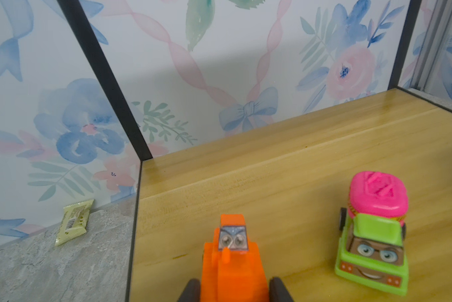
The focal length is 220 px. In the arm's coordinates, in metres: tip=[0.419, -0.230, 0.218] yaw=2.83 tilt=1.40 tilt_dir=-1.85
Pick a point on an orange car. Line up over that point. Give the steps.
Orange car: at (233, 285)
Going straight down, the gripper lands at: (232, 290)
Gap right in the picture: about 0.003 m
Gap up in the picture: about -0.005 m, after correcting for the viewing angle (in raw pixels, the point is above the landing spot)
Picture right, in the arm's axes = (cos(yaw), sin(yaw)) = (cos(2.83), sin(2.83)) = (-0.952, 0.307)
Picture up, in the arm's axes = (-sin(yaw), cos(yaw)) = (-0.307, -0.952)
Move = gap right * picture right + gap up * picture up = 0.003 * (-0.952, 0.307) + (-0.005) * (-0.307, -0.952) = (-0.001, 0.006) m
New position = tip + move = (0.419, -0.230) + (-0.001, 0.006) = (0.418, -0.224) m
Distance to move = sqrt((-0.001)^2 + 0.006^2) = 0.006 m
Lined up before the move (within 0.02 m)? 0.006 < 0.02, so yes
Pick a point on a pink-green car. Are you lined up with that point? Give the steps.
Pink-green car: at (373, 233)
Going straight down, the gripper lands at: (232, 290)
Gap right in the picture: about 0.065 m
Gap up in the picture: about 0.017 m
Picture right, in the arm's axes = (cos(yaw), sin(yaw)) = (cos(2.83), sin(2.83)) = (-0.952, 0.307)
Picture up, in the arm's axes = (-sin(yaw), cos(yaw)) = (-0.307, -0.952)
Move = gap right * picture right + gap up * picture up = 0.065 * (-0.952, 0.307) + 0.017 * (-0.307, -0.952) = (-0.067, 0.004) m
New position = tip + move = (0.419, -0.230) + (-0.067, 0.004) = (0.352, -0.226) m
Distance to move = sqrt((-0.067)^2 + 0.004^2) = 0.067 m
Lined up (within 0.02 m)? 0.067 >= 0.02, so no
